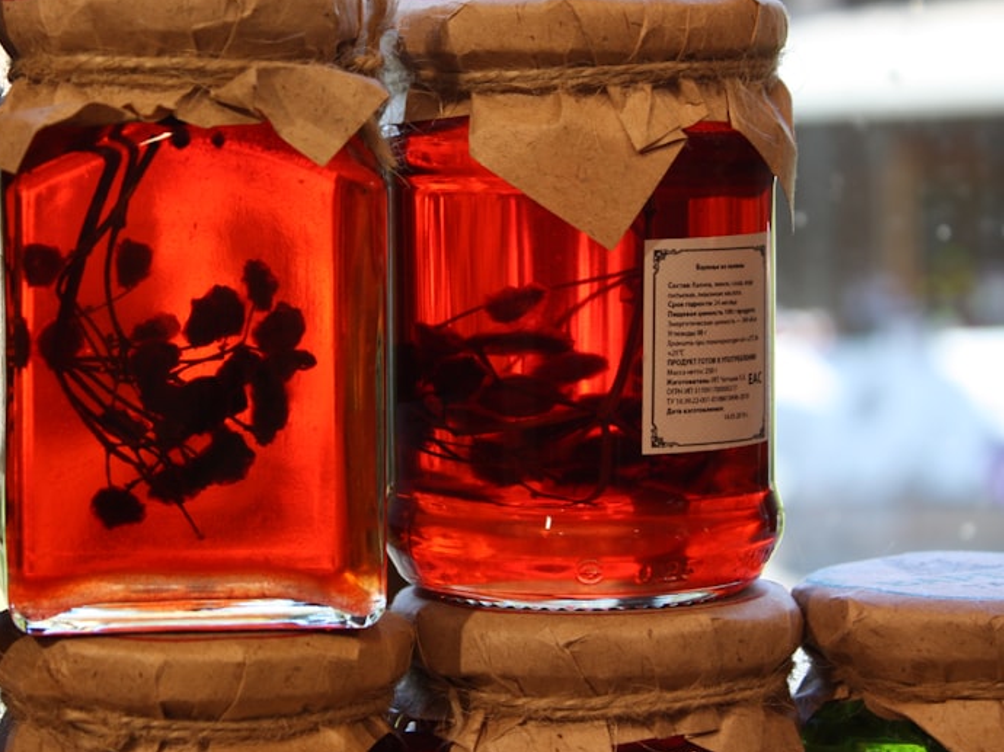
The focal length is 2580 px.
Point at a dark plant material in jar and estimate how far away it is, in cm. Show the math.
Pixel: (160, 358)
Endpoints: (82, 149), (198, 536)
Span in pixels = √((198 − 82)² + (536 − 149)²) = 404 px
Physical span ≈ 6.9 cm
Distance from the camera = focal length × physical span ÷ span in pixels = 2580 × 6.9 ÷ 404 = 44.1 cm
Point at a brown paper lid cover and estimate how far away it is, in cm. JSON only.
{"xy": [201, 671], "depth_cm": 43.7}
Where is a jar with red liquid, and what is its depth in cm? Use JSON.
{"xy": [194, 303], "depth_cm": 43.9}
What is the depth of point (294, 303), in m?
0.442
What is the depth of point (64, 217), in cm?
43.8
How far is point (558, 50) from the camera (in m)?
0.451
